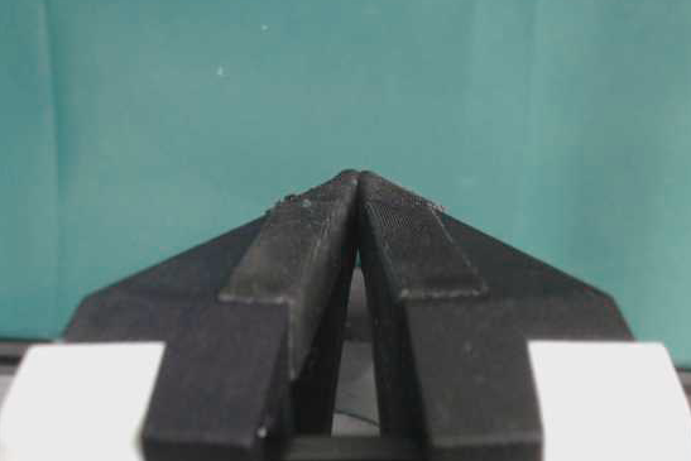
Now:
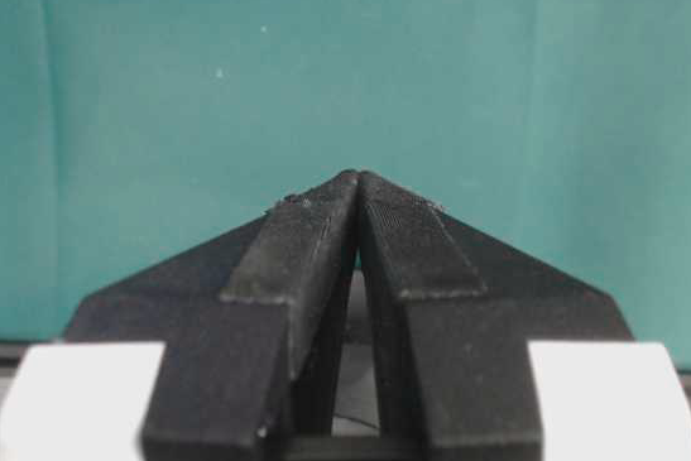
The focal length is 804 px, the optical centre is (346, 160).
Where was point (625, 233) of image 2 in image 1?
[625, 232]
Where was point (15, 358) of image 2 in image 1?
[16, 357]
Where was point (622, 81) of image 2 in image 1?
[621, 80]
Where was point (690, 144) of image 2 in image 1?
[689, 144]
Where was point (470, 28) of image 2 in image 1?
[470, 27]
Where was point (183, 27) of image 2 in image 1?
[184, 26]
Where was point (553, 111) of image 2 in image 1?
[553, 111]
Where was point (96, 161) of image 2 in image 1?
[96, 159]
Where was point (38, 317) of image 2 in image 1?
[38, 316]
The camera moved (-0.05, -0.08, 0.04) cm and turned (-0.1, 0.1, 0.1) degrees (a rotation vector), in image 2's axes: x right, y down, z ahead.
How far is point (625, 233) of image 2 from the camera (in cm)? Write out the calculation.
Match in image 1: (625, 232)
Lens distortion: small
Without the rotation = (625, 232) rotated by (0.1, -0.1, -0.1) degrees = (624, 230)
Parallax in y = 230 - 233 = -3 px, too small to triangulate
Depth by eye ≈ 27.7 cm
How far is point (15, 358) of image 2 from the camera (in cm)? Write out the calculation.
Match in image 1: (16, 357)
Lens distortion: small
Without the rotation = (16, 357) rotated by (0.1, -0.1, -0.1) degrees = (15, 356)
Parallax in y = 356 - 358 = -2 px, too small to triangulate
Depth by eye ≈ 25.4 cm
